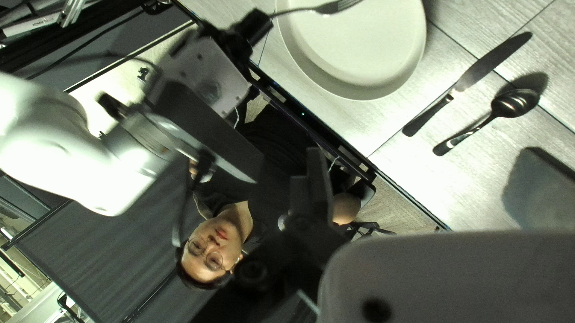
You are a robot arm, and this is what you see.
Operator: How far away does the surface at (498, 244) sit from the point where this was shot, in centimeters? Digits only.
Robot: 8.0
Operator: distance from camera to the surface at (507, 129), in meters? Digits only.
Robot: 0.451
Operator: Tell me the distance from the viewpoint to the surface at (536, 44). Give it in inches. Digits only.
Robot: 14.4
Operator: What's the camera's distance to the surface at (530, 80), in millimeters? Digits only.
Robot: 393
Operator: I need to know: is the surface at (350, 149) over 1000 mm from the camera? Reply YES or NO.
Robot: NO
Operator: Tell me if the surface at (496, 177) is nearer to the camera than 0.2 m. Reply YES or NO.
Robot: NO
